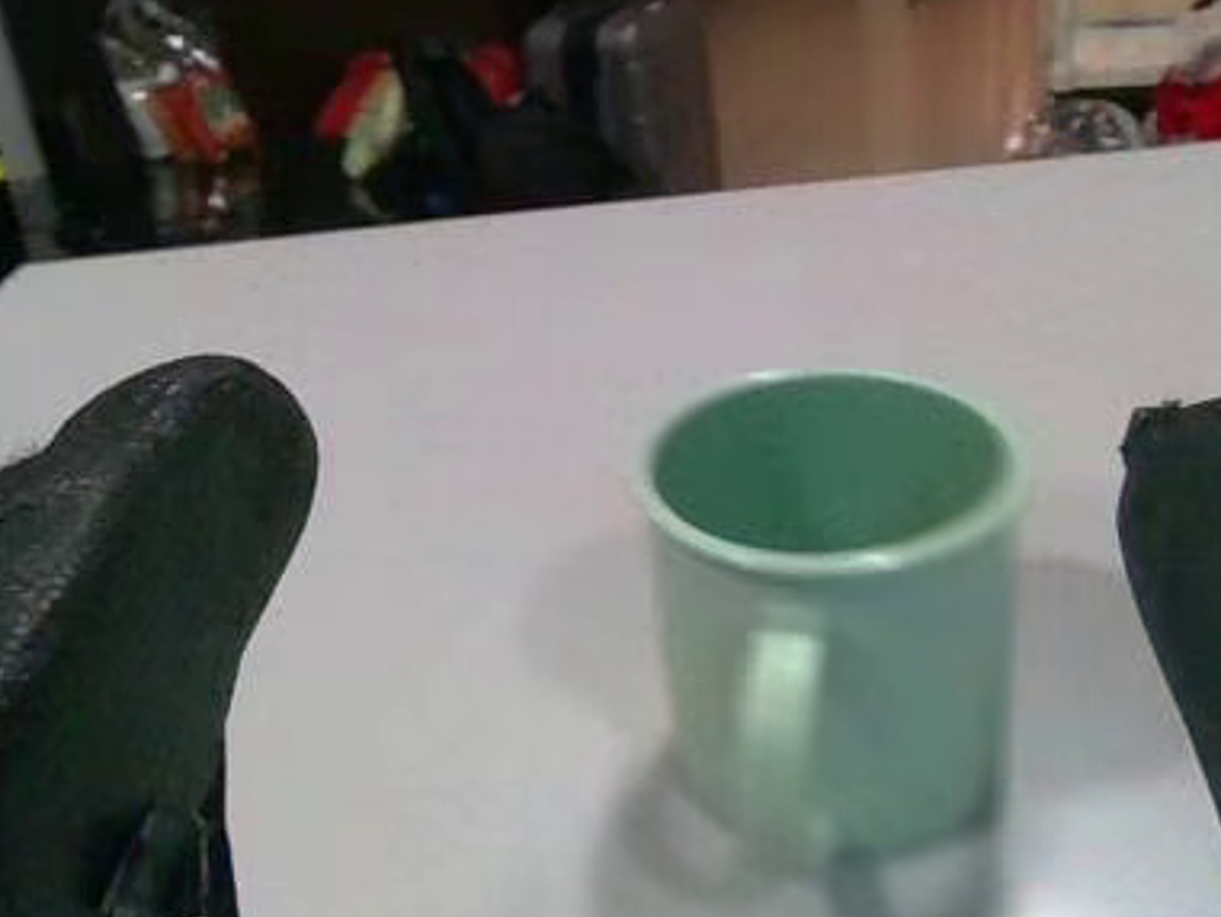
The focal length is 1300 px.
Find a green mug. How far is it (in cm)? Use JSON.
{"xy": [831, 601], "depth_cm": 23.9}
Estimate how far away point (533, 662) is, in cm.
34.6
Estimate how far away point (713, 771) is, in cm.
28.1
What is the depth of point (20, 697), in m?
0.061
